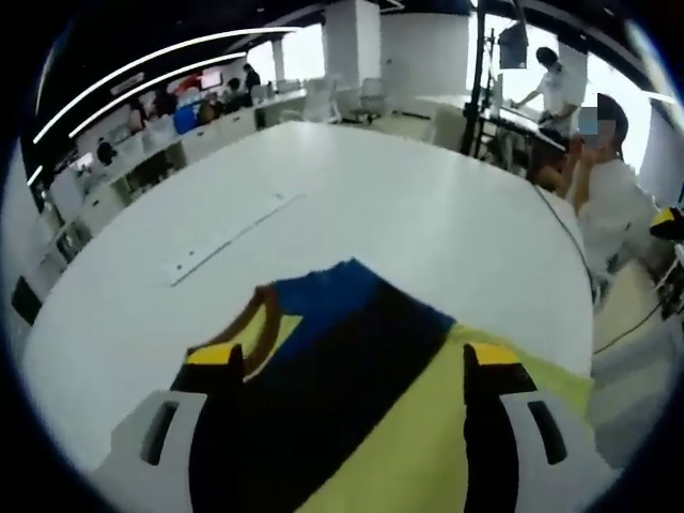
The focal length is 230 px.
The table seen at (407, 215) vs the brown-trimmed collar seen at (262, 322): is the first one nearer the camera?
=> no
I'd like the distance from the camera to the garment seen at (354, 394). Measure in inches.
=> 6.8 inches
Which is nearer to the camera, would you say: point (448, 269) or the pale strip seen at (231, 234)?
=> point (448, 269)
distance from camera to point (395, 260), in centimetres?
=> 29.2 centimetres
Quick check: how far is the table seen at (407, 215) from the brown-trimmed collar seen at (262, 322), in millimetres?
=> 268 millimetres
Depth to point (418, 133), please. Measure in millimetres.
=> 3212 millimetres
